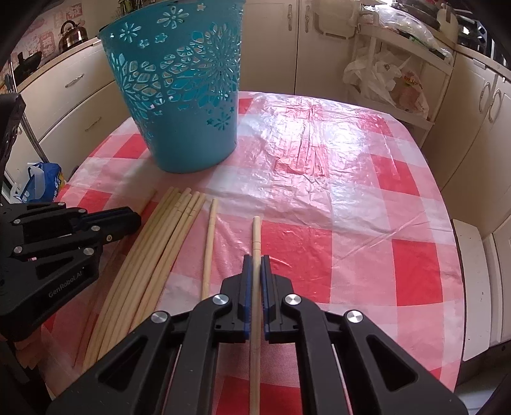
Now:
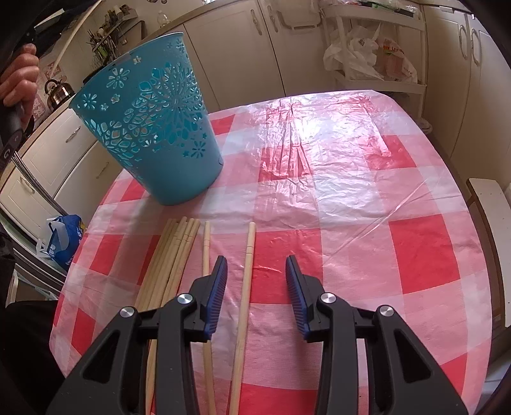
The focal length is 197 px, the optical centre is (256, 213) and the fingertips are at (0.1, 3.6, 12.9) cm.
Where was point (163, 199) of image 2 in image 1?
[167, 164]
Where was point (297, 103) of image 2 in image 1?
[318, 106]
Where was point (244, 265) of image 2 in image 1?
[251, 255]
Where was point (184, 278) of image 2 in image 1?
[181, 256]
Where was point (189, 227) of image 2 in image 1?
[194, 201]
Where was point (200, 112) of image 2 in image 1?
[235, 84]
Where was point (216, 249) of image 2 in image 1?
[222, 229]
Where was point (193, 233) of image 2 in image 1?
[197, 208]
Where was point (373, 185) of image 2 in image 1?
[382, 203]
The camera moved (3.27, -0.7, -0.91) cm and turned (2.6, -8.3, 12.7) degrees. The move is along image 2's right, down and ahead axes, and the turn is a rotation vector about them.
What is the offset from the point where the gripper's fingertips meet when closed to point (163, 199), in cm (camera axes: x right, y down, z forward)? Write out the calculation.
Same point in image 1: (167, 164)
Lens distortion: small
Without the rotation = (167, 164) rotated by (-2.6, 8.3, -12.7) degrees = (193, 192)
Disparity in x = 193 - 163 = 30 px
Pixels from centre = 193 - 256 = -63 px
Depth = (focal length * move right - pixels from centre * move ahead) / disparity = (197 * 3.27 - (-63) * (-0.91)) / 30 = (644.19 - 57.33) / 30 = 586.86 / 30 = 19.6 cm
Right of the camera ~ -10.1 cm
Down from the camera ~ -1.6 cm
From the fingertips = (right, down, depth) - fingertips = (-10.1, -1.6, 19.6) - (0.1, 3.6, 12.9) = (-10.2, -5.2, 6.7) cm
If I closed now, would that point be between the fingertips? no
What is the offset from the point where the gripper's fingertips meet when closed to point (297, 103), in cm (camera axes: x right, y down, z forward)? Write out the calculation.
Same point in image 1: (318, 106)
Lens distortion: large, but it has little effect on this depth
Without the rotation = (318, 106) rotated by (-2.6, 8.3, -12.7) degrees = (323, 98)
Disparity in x = 323 - 297 = 26 px
Pixels from centre = 323 - 256 = 67 px
Depth = (focal length * move right - pixels from centre * move ahead) / disparity = (197 * 3.27 - 67 * (-0.91)) / 26 = (644.19 - (-60.97)) / 26 = 705.16 / 26 = 27.1 cm
Right of the camera ~ 6.5 cm
Down from the camera ~ -17.4 cm
From the fingertips = (right, down, depth) - fingertips = (6.5, -17.4, 27.1) - (0.1, 3.6, 12.9) = (6.4, -21.0, 14.2) cm
If I closed now, would that point be between the fingertips? no
